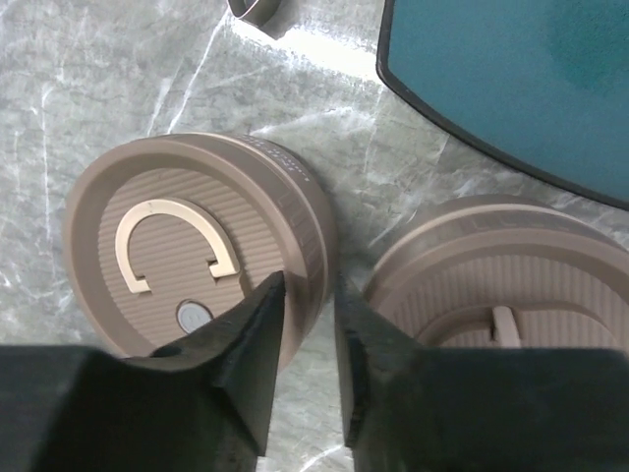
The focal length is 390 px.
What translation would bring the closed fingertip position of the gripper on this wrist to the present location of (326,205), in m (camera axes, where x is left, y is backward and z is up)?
(-0.008, -0.034, 0.032)

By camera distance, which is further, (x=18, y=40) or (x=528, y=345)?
(x=18, y=40)

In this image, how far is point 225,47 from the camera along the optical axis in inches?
7.63

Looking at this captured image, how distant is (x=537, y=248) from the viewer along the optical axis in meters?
0.120

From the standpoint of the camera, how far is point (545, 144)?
156 mm

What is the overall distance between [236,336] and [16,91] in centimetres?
24.6

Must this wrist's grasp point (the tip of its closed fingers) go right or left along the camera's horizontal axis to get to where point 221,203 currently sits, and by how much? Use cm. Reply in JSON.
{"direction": "left", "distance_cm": 3.3}

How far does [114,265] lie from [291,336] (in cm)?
8.5

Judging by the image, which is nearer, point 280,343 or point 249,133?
point 280,343

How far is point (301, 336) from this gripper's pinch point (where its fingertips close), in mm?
25

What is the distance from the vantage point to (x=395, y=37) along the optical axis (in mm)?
155

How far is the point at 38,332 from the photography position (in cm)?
28.3

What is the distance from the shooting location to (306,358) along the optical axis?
232 mm

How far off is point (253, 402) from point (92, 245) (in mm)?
120

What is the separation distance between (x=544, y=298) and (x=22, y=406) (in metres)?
0.135

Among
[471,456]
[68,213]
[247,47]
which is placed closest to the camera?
[471,456]

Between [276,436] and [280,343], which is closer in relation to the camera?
[280,343]

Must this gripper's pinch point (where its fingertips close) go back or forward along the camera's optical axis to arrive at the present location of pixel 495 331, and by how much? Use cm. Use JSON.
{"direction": "back", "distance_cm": 2.4}

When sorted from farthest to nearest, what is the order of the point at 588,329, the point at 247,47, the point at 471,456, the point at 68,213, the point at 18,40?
the point at 18,40, the point at 247,47, the point at 68,213, the point at 588,329, the point at 471,456

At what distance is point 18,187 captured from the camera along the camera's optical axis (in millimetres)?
251

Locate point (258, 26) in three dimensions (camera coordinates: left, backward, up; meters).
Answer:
(0.031, -0.187, 0.101)

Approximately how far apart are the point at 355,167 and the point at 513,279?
96 millimetres

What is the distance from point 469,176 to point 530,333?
0.269ft

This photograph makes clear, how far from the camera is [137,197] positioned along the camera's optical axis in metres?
0.157

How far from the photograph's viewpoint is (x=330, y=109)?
19.0cm

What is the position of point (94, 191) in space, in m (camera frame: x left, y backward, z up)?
(0.094, -0.158, 0.018)

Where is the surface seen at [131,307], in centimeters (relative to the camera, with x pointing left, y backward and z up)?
(8.7, -17.4, -3.3)
